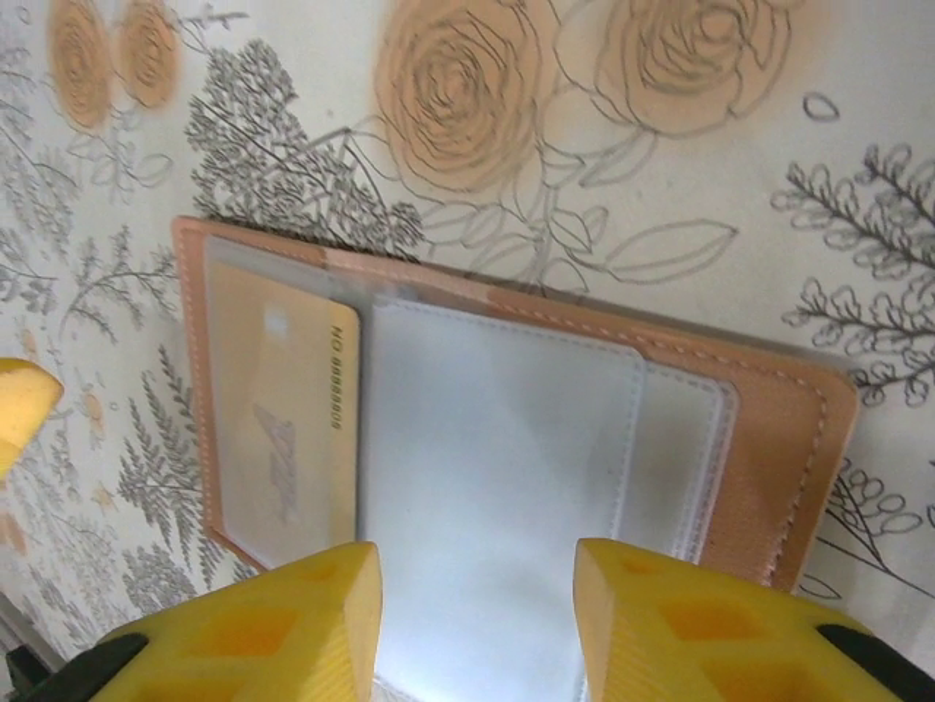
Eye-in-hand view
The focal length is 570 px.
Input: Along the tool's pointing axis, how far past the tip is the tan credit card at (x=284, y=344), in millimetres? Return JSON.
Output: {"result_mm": 64}
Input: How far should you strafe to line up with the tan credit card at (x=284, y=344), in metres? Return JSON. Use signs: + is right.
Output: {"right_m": -0.049}
